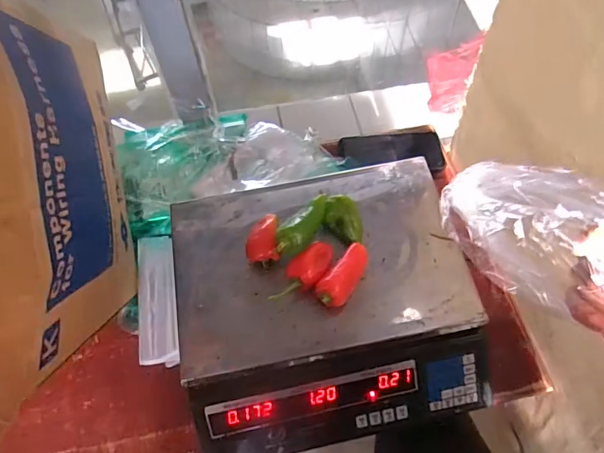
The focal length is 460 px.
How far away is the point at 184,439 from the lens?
1.857 ft

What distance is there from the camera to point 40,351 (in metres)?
0.368

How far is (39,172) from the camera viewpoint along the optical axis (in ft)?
1.177

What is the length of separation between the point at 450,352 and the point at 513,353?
118mm

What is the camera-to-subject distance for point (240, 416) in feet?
1.665

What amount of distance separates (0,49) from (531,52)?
48.9 centimetres

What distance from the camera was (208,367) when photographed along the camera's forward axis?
1.581 feet

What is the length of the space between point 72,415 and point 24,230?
0.346m

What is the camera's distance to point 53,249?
14.65 inches

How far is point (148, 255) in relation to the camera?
2.180 feet

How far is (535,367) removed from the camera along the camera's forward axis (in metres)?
0.583

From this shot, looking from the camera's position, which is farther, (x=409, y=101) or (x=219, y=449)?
(x=409, y=101)

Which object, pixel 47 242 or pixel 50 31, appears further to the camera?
pixel 50 31

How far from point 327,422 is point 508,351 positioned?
0.252 metres

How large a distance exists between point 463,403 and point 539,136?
0.318 m

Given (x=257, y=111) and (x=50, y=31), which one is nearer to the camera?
(x=50, y=31)

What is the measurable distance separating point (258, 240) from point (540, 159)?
332 millimetres

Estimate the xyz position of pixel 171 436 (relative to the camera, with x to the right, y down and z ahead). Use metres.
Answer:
(-0.161, 0.260, 0.567)

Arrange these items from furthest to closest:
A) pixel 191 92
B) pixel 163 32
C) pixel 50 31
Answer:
pixel 191 92 > pixel 163 32 > pixel 50 31

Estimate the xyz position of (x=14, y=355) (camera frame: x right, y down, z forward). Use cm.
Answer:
(-20.2, 9.0, 32.1)

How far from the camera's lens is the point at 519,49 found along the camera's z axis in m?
0.504

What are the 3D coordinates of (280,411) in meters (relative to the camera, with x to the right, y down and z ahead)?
(-0.024, 0.206, 0.511)

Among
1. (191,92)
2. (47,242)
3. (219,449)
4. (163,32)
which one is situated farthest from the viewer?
(191,92)
